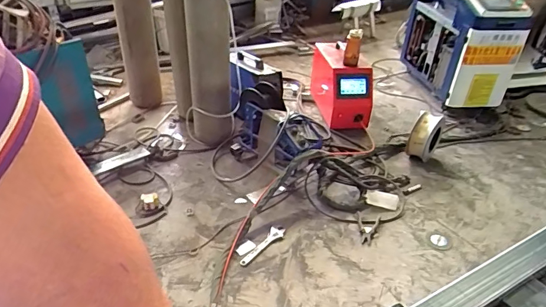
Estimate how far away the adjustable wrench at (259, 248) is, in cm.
186.0
